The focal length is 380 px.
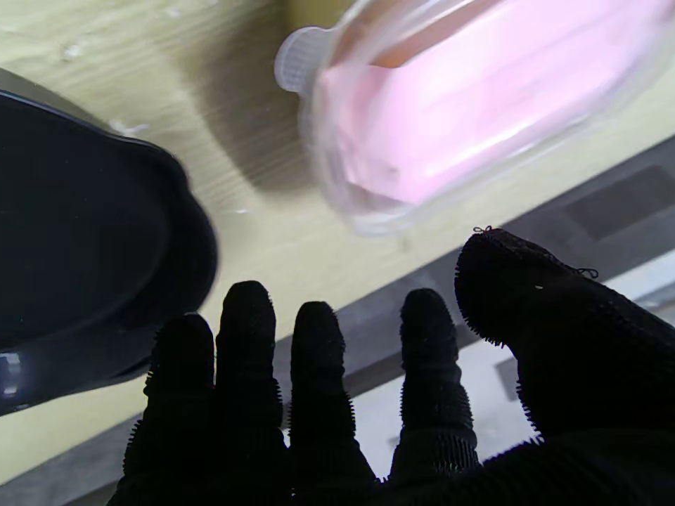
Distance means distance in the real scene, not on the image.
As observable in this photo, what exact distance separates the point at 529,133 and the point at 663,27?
6.7 cm

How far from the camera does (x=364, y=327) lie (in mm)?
410

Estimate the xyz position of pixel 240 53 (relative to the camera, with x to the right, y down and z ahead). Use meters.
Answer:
(-0.035, -0.073, 0.141)

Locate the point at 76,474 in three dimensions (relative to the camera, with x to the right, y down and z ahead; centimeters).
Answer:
(-27.4, 23.4, 40.8)

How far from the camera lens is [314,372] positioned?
12.0 centimetres

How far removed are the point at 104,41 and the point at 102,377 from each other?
0.642 ft

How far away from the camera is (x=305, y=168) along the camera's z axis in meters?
0.208

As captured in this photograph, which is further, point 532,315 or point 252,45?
point 252,45

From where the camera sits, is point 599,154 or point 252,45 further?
point 599,154

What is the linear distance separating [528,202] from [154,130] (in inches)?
15.01

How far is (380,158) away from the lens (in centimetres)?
15.1

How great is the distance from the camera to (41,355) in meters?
0.229

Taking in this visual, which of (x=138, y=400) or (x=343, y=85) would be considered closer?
(x=343, y=85)

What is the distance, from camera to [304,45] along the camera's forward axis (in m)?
0.102

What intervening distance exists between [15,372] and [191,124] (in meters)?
0.190

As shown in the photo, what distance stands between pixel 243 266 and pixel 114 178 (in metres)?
0.119

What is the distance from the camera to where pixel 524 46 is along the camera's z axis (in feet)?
0.436

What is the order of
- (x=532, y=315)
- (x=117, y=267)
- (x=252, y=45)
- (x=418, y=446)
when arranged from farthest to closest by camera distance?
1. (x=117, y=267)
2. (x=252, y=45)
3. (x=418, y=446)
4. (x=532, y=315)

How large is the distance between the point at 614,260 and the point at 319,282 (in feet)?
0.986

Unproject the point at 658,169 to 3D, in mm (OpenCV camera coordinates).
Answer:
(362, -94, 419)

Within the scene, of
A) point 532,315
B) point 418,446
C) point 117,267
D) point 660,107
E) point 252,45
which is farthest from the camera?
point 660,107

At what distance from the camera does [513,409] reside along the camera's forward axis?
34.5 centimetres

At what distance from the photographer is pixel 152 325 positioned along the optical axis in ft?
0.740
